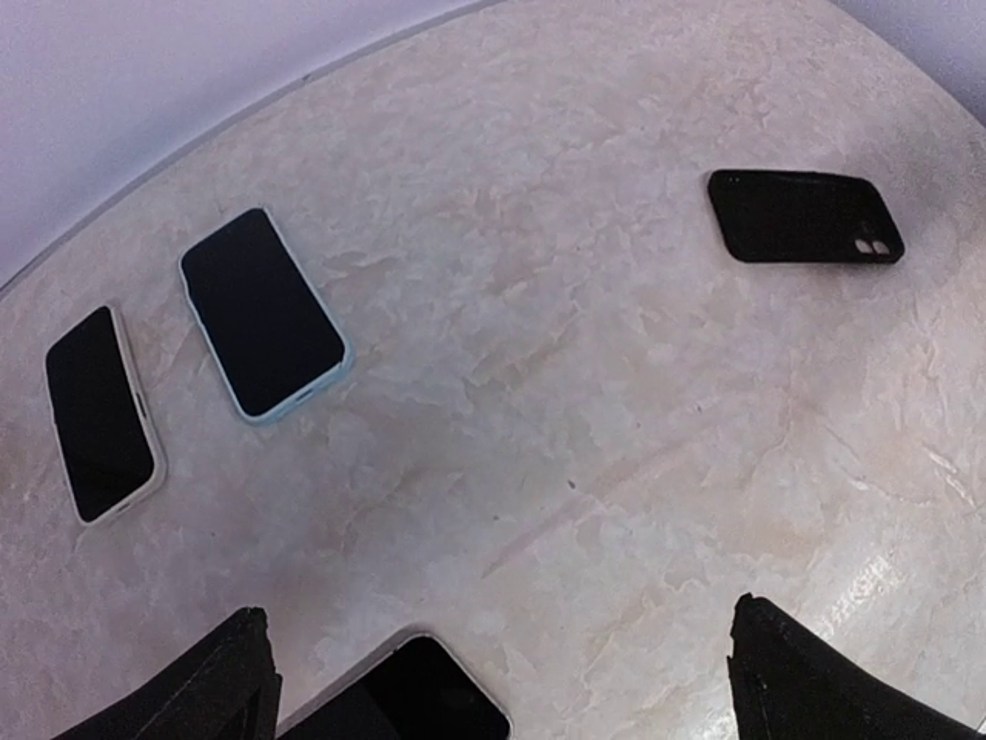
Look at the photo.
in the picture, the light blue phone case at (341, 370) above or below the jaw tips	above
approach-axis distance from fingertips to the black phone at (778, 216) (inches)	11
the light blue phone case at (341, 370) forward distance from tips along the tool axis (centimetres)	20
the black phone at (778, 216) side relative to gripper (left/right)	right
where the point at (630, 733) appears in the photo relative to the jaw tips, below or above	below
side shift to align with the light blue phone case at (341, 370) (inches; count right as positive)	-3
